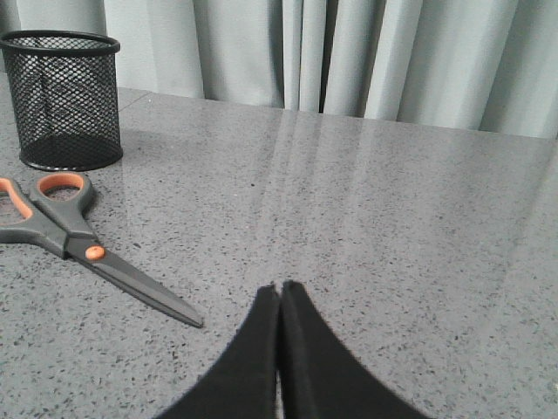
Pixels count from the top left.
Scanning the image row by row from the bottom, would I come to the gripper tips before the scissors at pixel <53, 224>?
Yes.
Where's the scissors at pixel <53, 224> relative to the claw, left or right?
Left.
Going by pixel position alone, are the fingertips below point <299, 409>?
No.
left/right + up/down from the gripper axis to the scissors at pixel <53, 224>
Left: 13.9 centimeters / down: 3.6 centimeters.
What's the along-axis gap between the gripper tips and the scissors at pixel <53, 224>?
14.6 centimeters.
